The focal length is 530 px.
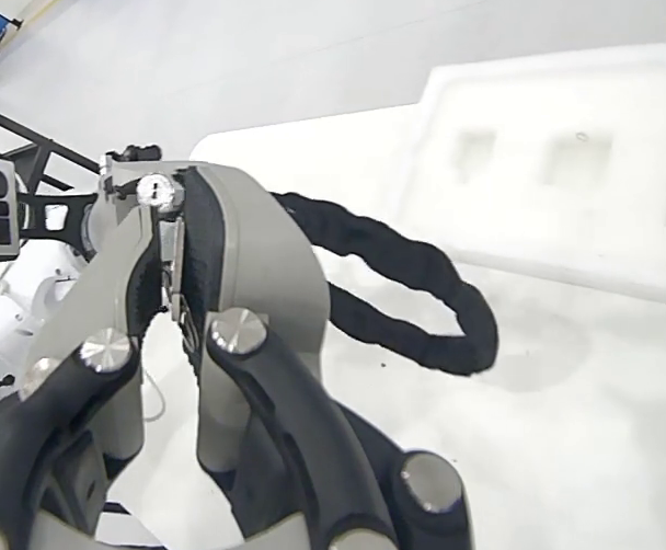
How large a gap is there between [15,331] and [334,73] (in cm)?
156.6

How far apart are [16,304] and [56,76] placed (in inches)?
178.42

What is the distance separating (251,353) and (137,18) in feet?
12.15

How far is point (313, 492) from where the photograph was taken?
0.07 meters

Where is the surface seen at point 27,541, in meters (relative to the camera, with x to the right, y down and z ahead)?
(-0.037, 0.033, 0.060)

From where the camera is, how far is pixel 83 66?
3.57 metres

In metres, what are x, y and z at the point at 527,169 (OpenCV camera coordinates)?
(0.172, -0.095, 0.521)

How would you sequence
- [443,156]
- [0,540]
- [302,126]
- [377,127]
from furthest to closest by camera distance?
[302,126] → [377,127] → [443,156] → [0,540]

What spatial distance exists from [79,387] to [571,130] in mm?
514

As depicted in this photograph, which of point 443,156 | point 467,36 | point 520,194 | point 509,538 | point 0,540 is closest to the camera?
point 0,540

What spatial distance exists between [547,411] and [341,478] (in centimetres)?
45.3

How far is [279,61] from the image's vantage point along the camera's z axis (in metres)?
2.00

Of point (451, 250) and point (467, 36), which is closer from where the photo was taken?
point (451, 250)

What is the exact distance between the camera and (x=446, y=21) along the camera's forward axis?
5.035 ft

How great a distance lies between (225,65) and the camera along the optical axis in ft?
7.39

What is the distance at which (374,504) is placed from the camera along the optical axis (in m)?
0.07

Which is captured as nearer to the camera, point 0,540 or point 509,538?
point 0,540

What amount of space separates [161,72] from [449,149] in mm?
2496

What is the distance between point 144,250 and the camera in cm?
10.6

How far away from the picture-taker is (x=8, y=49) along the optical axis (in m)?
5.75

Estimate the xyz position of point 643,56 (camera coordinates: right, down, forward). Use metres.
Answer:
(0.256, -0.181, 0.480)

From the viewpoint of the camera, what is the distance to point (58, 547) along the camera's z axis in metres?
0.06

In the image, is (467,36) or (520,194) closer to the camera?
(520,194)
